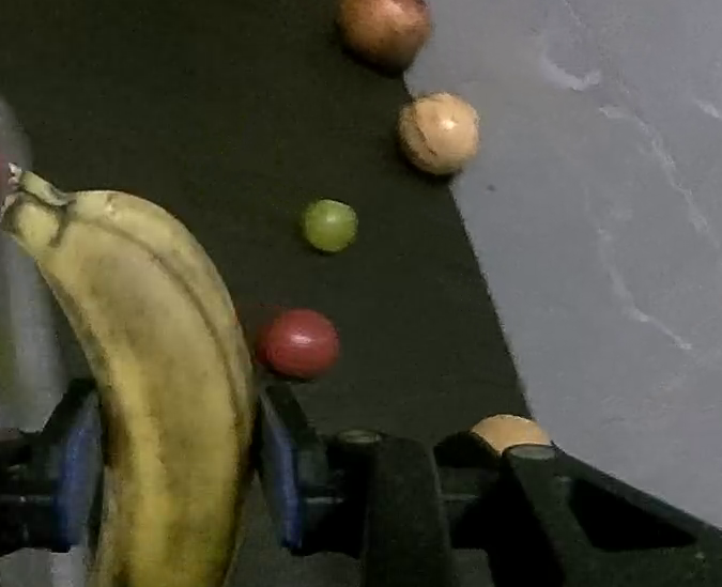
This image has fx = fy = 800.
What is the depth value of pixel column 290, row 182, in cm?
Approximately 41.9 cm.
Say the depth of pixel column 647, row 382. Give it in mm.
Around 421 mm.
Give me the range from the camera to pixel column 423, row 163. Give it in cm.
Approximately 49.9 cm.
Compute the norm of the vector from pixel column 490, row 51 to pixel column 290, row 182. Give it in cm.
~19.4 cm
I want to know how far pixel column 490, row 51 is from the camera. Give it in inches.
The camera is 20.5 in from pixel column 490, row 51.
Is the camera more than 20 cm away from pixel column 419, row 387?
yes
